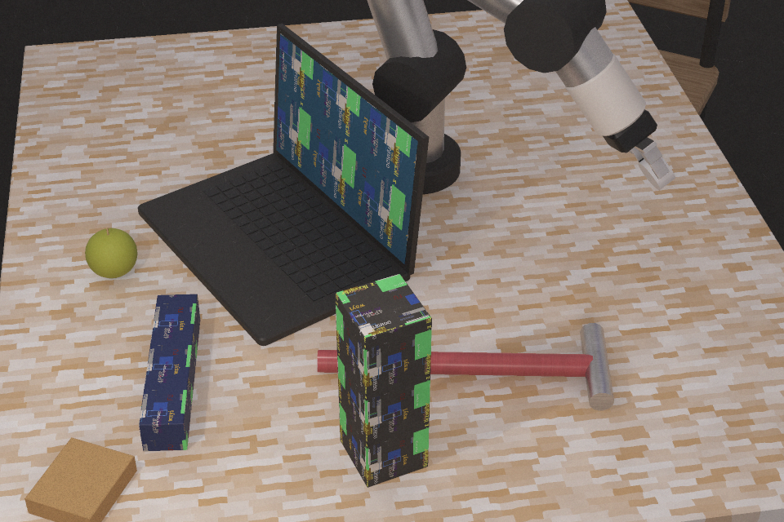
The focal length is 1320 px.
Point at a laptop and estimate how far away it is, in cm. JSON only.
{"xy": [304, 202], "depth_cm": 167.0}
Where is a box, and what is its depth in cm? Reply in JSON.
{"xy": [384, 378], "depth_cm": 123.4}
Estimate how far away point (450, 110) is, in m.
1.857
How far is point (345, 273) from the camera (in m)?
1.560
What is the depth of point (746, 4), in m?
3.711
